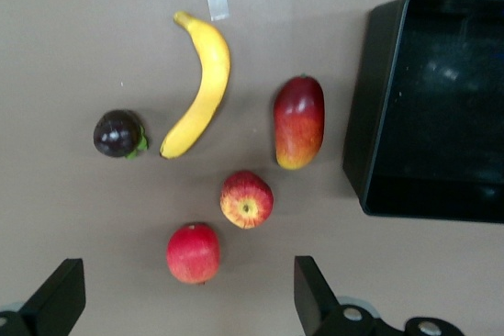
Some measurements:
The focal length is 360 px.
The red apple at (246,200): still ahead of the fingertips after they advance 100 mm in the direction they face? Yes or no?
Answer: yes
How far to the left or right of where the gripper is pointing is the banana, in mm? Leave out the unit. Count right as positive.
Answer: +5
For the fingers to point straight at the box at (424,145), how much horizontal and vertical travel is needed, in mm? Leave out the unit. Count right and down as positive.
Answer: (+296, -14)
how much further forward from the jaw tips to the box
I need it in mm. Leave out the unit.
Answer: 319
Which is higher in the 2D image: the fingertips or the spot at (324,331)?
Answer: the fingertips
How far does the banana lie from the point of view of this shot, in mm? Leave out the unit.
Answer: 429
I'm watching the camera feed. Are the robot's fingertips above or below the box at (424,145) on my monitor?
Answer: below
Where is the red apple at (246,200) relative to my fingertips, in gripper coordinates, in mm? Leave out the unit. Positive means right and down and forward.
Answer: (+51, +52, +284)
